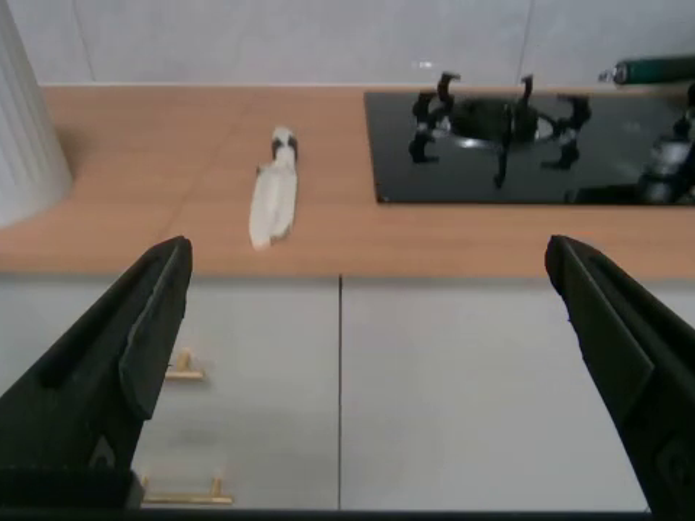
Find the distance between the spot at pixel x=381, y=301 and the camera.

About 458 millimetres.

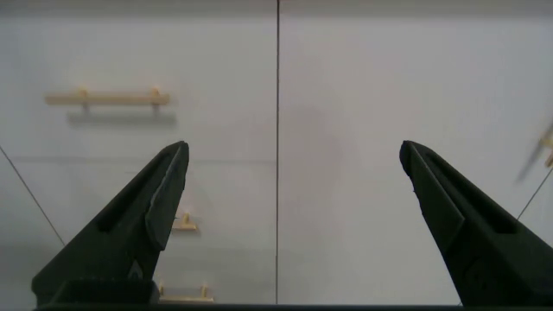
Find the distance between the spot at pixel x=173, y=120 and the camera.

About 393 millimetres.

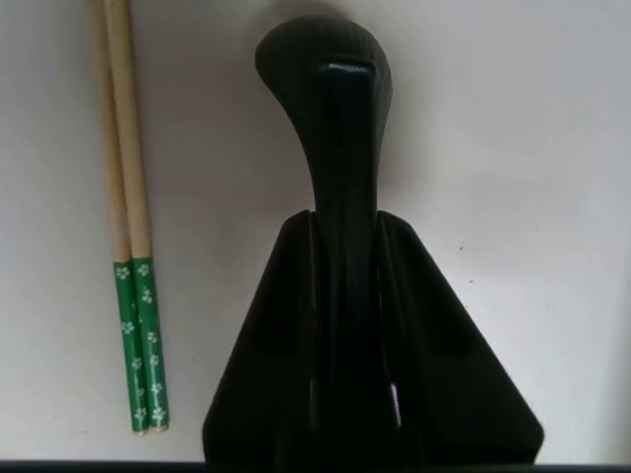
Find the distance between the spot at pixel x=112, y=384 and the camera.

About 189 millimetres.

